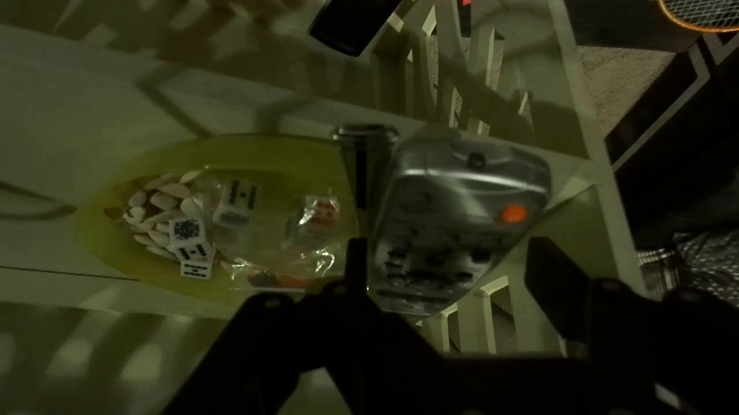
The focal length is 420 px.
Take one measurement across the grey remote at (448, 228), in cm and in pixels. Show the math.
Actual size ~ 4.7 cm
Edge pixels: (378, 211), (515, 244)
Size in the image = sqrt((515 - 378)**2 + (244 - 211)**2) = 141 px
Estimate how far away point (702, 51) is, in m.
1.014
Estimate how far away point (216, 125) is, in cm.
15.1
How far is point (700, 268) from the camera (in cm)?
118.4
